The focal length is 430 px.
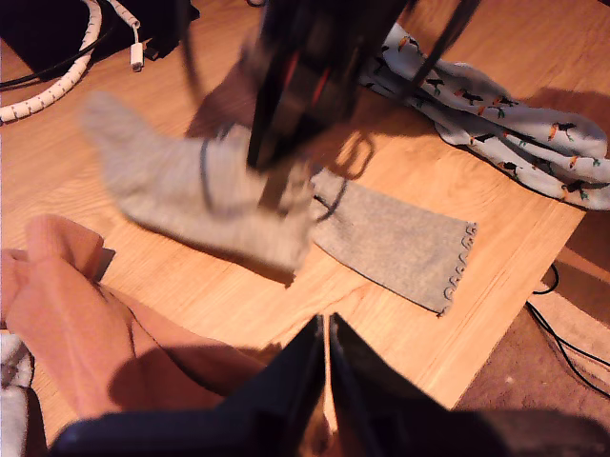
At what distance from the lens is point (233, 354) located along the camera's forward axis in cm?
29.1

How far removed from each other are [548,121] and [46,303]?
402 millimetres

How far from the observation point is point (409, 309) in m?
0.322

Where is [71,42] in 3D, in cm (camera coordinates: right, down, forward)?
(-23.4, -18.7, 42.2)

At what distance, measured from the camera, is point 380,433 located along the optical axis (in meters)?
0.067

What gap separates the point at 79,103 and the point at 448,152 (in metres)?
0.346

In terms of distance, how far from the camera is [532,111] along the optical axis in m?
0.376

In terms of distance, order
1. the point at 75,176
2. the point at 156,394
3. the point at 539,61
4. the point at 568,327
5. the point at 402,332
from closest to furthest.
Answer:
the point at 156,394, the point at 402,332, the point at 75,176, the point at 539,61, the point at 568,327

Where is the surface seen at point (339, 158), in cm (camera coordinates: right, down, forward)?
(2.6, -6.9, 39.4)

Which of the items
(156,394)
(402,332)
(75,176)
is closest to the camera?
(156,394)

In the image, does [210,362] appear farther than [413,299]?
No

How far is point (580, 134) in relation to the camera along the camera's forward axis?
366 millimetres

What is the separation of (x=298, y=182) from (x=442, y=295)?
0.147 metres

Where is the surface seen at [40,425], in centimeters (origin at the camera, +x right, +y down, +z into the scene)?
(-16.1, 11.4, 25.7)

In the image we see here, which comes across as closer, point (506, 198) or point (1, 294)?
point (1, 294)

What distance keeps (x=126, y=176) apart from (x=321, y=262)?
0.162 meters

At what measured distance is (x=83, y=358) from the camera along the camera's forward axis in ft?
0.768

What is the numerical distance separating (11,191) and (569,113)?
464 mm

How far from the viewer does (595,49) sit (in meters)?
0.527

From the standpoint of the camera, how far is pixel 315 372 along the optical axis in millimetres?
105

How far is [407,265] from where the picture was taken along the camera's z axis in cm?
34.1

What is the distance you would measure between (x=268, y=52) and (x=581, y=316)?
1.302 meters

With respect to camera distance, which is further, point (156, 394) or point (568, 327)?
point (568, 327)
